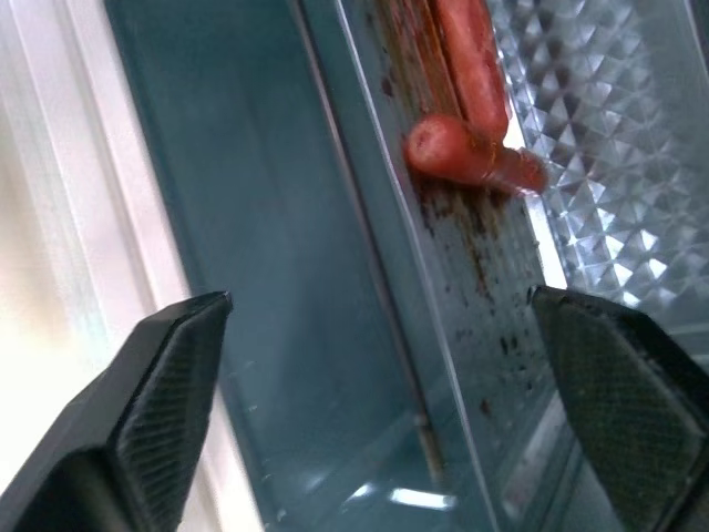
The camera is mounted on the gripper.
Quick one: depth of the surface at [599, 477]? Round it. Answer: around 0.07 m
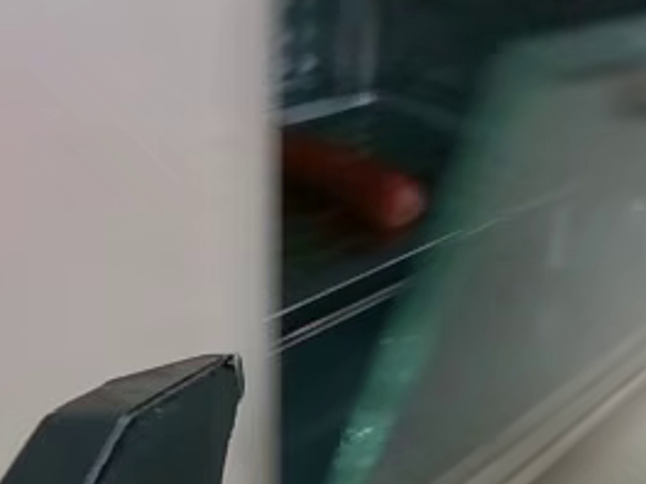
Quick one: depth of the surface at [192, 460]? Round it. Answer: around 0.09 m
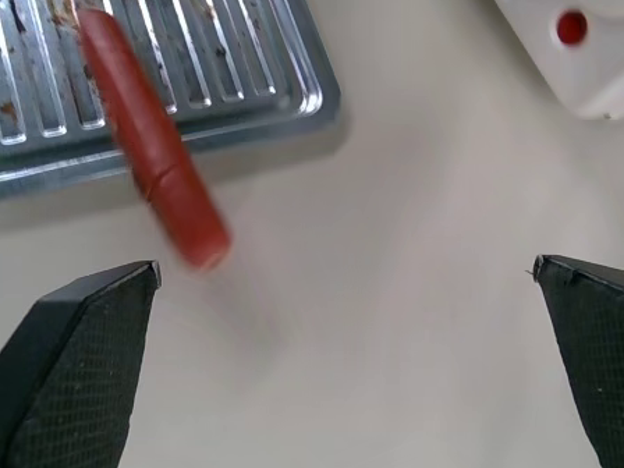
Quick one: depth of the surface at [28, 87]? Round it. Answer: around 0.18 m
